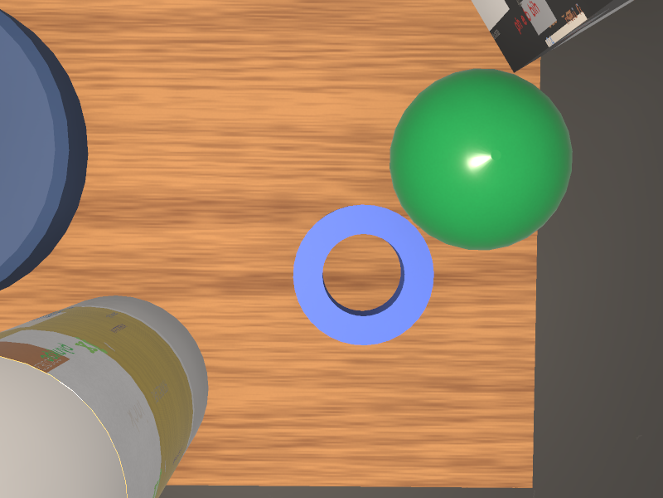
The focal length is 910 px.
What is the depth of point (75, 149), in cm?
35.0
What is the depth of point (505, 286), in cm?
37.4
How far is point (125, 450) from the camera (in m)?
0.23
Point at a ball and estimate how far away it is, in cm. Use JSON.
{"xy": [481, 159], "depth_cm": 30.6}
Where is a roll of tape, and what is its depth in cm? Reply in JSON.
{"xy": [383, 315], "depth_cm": 35.5}
